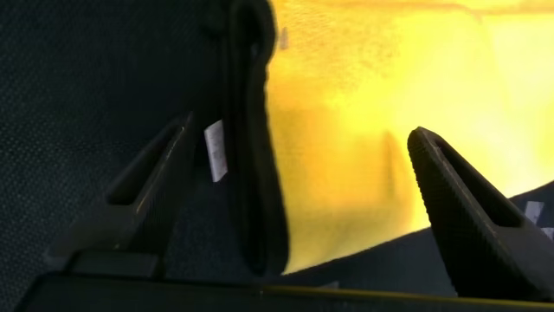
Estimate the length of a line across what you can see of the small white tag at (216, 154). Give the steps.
True size ≈ 2.5 cm
Edge pixels: (212, 124), (220, 179)
Size in the image = √((220 - 212)² + (179 - 124)²) = 56 px
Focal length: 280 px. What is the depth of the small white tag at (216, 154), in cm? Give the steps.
Depth = focal length × true size / size in the image = 280 × 2.5 / 56 = 12.5 cm
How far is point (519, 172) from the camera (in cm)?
17.1
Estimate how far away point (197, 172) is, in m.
0.125
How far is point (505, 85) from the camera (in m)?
0.166
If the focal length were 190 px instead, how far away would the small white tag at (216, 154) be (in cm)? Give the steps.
Depth = focal length × true size / size in the image = 190 × 2.5 / 56 = 8.5 cm
